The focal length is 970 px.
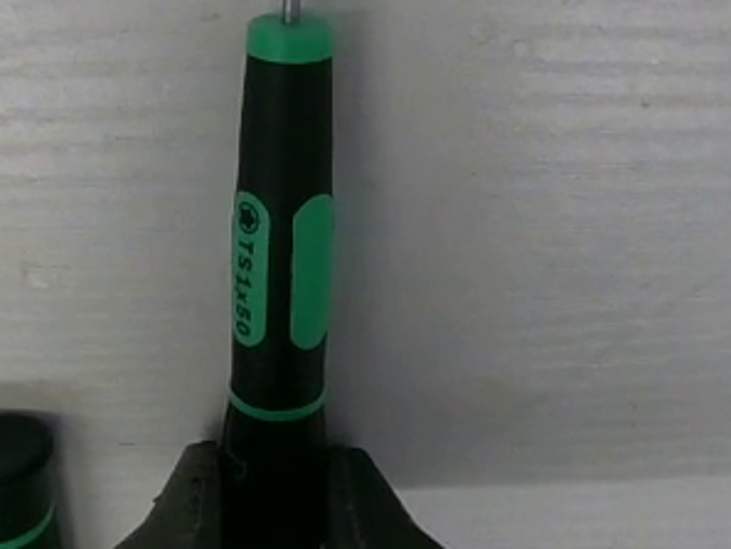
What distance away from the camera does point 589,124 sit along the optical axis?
0.389ft

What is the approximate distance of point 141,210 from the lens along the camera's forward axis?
125mm

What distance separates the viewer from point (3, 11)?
112 mm

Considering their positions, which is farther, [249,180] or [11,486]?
[11,486]

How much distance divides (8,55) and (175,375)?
0.050m

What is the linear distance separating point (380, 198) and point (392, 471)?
4.6 centimetres

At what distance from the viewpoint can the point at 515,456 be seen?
0.477 feet

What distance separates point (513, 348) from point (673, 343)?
0.070 feet

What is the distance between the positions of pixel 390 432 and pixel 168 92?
59 mm

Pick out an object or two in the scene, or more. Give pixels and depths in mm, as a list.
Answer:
- green-and-black screwdriver (279, 264): 115 mm

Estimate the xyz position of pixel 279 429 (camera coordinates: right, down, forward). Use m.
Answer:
(-0.011, 0.020, 0.127)

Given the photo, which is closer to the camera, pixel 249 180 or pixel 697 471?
pixel 249 180

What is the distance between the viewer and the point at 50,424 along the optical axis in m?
0.144

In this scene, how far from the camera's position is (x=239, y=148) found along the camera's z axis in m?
0.113

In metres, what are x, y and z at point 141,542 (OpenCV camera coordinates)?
(-0.024, 0.028, 0.100)

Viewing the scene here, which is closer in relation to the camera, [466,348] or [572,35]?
[572,35]

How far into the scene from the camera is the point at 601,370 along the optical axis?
137mm

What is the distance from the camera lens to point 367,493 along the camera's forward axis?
4.64 inches
